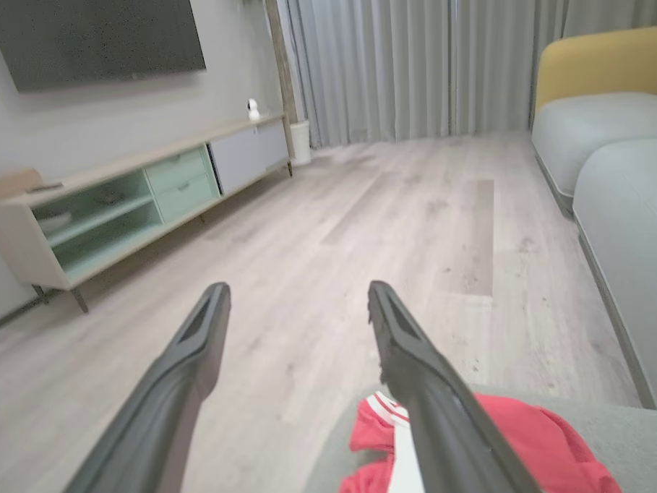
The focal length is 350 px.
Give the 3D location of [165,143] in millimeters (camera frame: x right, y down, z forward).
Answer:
(-1009, -639, 2128)

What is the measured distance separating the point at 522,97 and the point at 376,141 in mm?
1296

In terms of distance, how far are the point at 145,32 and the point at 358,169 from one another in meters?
1.639

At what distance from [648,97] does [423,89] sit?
1.827m

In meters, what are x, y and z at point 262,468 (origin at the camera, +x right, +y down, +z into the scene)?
(-0.141, 0.476, 0.715)

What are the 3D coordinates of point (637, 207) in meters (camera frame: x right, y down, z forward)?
(0.725, -0.090, 0.869)

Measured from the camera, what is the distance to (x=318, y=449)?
74.0cm

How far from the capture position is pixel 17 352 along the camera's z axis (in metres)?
1.192

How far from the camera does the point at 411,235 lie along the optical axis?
1.639 meters

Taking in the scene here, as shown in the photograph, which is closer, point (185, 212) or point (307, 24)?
point (185, 212)

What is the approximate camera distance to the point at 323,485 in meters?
0.342

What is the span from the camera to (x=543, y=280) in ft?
3.917

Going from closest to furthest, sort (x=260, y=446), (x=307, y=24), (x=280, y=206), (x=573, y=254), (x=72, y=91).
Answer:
(x=260, y=446)
(x=573, y=254)
(x=72, y=91)
(x=280, y=206)
(x=307, y=24)

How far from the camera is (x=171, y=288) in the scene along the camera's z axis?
1488 millimetres

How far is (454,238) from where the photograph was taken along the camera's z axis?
60.59 inches

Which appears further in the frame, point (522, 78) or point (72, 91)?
point (522, 78)

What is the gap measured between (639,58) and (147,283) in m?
2.871

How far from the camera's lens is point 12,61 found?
4.240 ft

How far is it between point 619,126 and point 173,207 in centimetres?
194.1

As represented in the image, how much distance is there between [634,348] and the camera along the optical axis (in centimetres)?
73.3

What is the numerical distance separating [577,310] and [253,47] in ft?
9.437

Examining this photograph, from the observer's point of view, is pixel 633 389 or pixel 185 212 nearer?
pixel 633 389

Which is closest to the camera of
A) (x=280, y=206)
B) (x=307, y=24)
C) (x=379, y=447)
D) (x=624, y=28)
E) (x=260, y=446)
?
(x=379, y=447)
